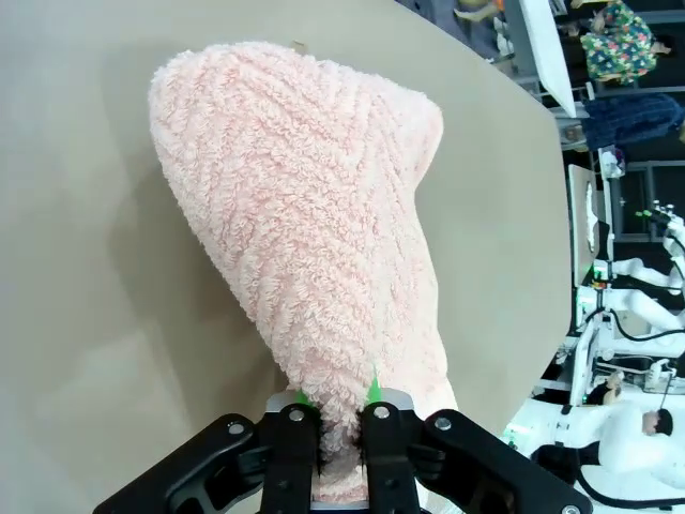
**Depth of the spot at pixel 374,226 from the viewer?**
That's 13.4 centimetres.

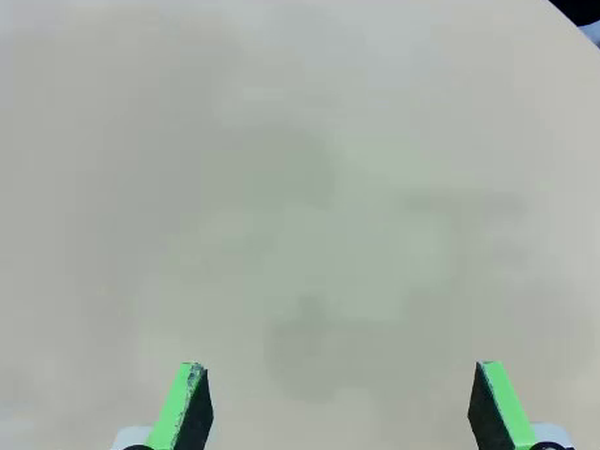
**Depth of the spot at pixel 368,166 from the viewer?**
That's 27.0 centimetres.

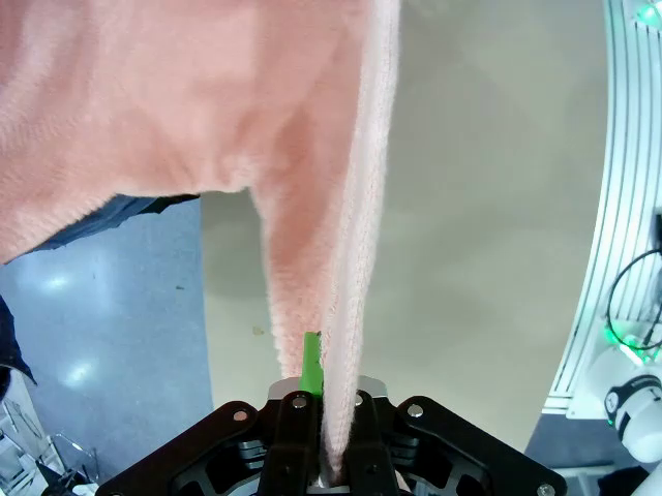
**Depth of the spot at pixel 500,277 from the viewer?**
That's 49.3 centimetres.

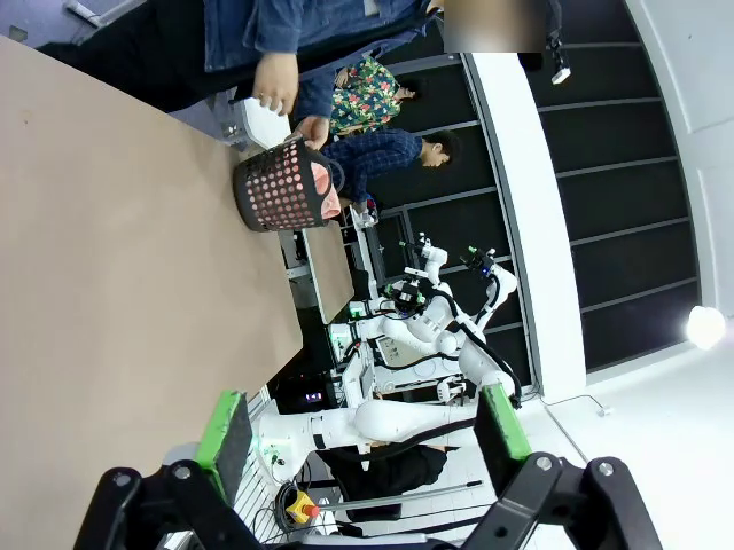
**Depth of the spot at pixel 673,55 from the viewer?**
That's 307.4 centimetres.

